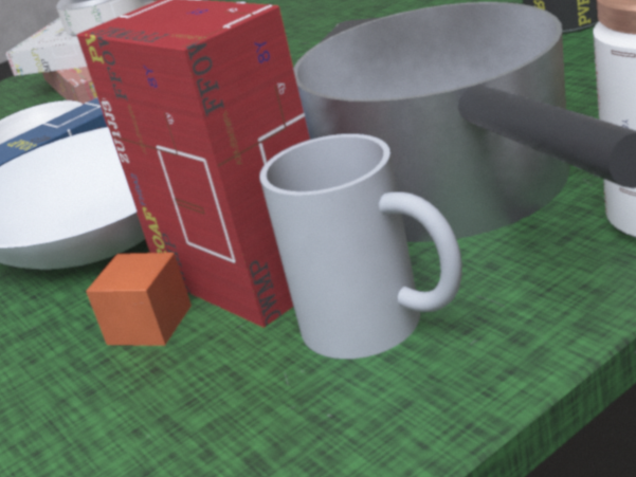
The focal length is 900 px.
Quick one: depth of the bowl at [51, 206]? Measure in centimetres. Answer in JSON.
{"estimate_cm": 68.9}
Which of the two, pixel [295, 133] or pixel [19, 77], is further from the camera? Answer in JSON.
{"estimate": "pixel [19, 77]"}
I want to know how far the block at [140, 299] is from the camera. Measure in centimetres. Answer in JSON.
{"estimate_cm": 49.7}
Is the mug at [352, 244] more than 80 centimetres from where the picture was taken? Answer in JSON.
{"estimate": false}
